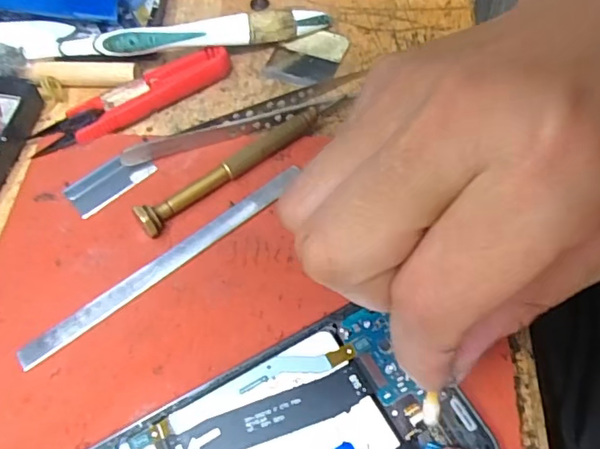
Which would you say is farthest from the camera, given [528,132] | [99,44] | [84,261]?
[99,44]

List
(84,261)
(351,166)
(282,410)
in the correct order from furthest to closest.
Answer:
(84,261)
(282,410)
(351,166)

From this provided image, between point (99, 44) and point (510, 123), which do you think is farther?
point (99, 44)

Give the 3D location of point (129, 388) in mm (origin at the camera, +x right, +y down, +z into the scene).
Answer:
(-61, 58, 190)

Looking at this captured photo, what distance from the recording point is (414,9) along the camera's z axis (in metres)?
0.292

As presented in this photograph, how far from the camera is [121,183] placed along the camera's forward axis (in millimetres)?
236

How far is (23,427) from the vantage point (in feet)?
0.605

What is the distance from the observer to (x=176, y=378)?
7.55 inches

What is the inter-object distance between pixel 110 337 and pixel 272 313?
6.1cm

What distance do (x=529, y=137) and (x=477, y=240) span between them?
0.97 inches

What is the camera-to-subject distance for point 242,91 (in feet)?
0.882

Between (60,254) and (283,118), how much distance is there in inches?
4.44

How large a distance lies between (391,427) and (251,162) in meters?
0.121

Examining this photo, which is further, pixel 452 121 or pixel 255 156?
pixel 255 156

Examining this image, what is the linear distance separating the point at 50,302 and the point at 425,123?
15.9 cm

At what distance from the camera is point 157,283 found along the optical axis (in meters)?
0.210

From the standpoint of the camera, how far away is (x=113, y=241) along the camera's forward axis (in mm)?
221

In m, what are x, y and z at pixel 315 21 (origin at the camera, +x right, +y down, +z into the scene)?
(0.008, -0.105, 0.277)

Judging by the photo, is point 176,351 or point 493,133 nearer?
point 493,133

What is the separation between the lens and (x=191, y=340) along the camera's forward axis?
19.8 cm

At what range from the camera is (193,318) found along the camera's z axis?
0.203m

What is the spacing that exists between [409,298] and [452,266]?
13mm

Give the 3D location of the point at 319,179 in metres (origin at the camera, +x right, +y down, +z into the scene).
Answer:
(0.005, -0.012, 0.144)
